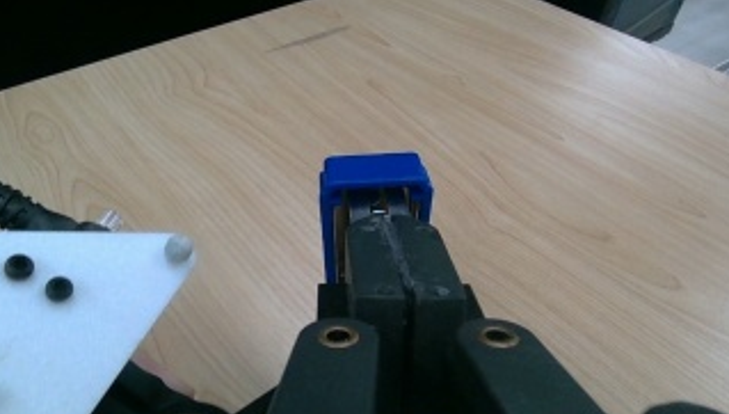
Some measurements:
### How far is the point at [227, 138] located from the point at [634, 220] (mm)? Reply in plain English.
About 263 millimeters, straight-line.

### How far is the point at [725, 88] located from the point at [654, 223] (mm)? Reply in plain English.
About 194 millimeters, straight-line.

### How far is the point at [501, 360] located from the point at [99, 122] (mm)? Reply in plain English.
About 363 millimeters, straight-line.

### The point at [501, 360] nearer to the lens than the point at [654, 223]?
Yep

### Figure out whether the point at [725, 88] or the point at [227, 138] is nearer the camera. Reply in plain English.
It's the point at [227, 138].

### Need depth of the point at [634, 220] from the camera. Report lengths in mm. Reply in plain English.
295 millimeters from the camera.

